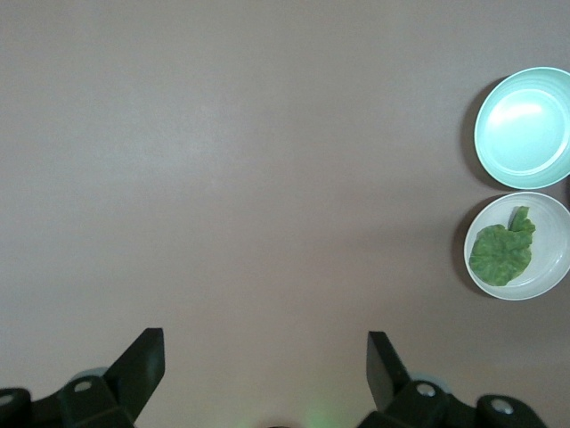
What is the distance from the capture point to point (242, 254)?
2.111 ft

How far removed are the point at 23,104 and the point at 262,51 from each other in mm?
432

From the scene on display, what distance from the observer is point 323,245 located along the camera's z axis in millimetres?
637

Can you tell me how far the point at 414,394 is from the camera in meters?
0.102

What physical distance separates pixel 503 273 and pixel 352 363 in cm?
32.9

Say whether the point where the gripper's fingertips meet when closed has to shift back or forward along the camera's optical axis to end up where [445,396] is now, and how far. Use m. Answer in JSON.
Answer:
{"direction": "back", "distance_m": 0.062}

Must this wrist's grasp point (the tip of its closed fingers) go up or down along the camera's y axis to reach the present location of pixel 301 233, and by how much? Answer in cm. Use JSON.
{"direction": "up", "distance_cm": 3.4}

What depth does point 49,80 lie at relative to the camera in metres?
0.598

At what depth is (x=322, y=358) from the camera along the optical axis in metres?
0.675

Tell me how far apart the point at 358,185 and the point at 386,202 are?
0.198 feet

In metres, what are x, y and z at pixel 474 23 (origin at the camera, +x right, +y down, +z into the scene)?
(0.310, -0.323, 0.569)

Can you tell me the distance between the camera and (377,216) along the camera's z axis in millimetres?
626

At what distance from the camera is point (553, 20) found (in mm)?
566

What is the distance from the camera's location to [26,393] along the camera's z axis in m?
0.100

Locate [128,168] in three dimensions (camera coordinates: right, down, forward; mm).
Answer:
(-287, -88, 621)

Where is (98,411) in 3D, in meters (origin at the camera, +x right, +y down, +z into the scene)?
(-0.049, 0.051, 0.089)

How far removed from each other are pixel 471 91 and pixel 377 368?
60.0 centimetres

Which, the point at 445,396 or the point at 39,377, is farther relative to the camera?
the point at 39,377

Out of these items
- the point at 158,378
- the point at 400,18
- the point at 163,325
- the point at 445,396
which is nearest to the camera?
the point at 445,396

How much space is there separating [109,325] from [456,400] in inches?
28.00

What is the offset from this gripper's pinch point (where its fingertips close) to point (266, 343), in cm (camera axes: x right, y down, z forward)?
(-3.1, 18.3, 50.8)

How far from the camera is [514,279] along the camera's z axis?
62.9 centimetres

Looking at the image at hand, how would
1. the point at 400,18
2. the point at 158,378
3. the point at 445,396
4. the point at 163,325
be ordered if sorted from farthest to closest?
the point at 163,325 → the point at 400,18 → the point at 158,378 → the point at 445,396

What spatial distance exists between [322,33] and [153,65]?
294mm

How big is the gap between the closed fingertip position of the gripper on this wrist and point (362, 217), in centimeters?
48.9

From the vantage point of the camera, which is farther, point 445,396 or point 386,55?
point 386,55

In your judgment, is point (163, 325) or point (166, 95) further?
point (163, 325)
